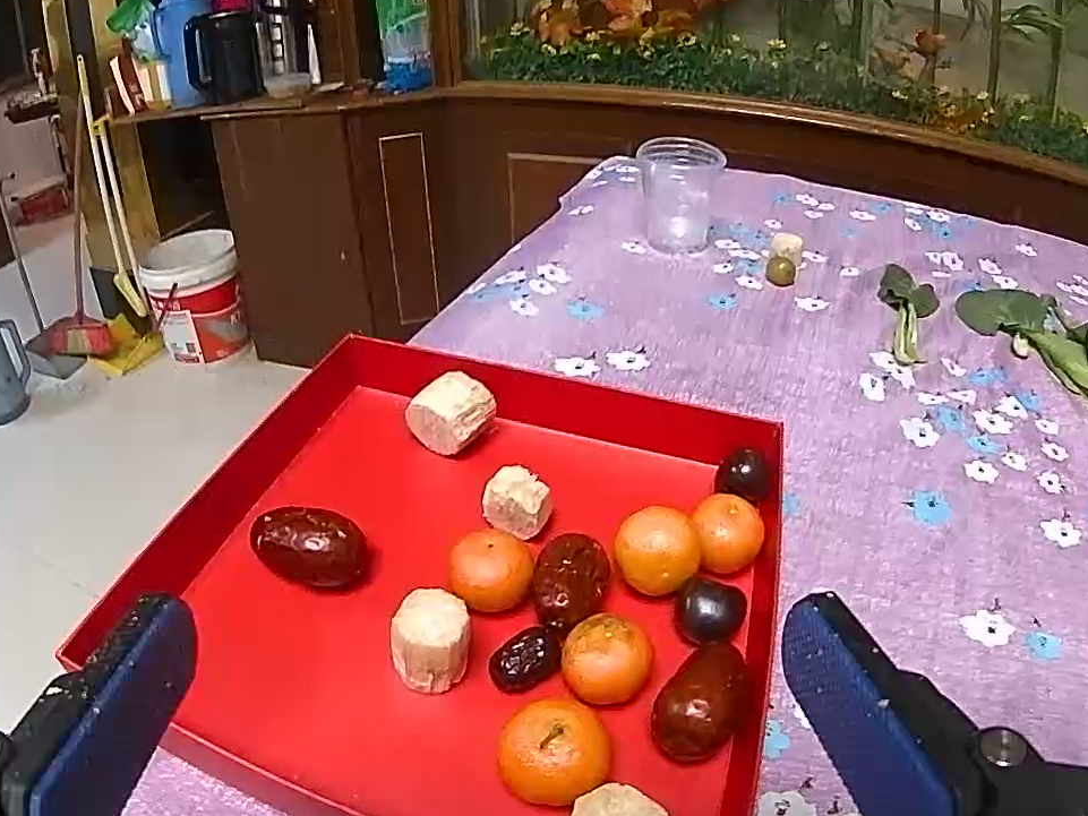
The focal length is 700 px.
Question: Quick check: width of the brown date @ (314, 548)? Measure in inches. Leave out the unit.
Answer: 1.2

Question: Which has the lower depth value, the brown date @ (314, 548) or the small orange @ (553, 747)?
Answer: small orange

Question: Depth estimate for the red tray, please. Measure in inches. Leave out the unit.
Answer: 8.9

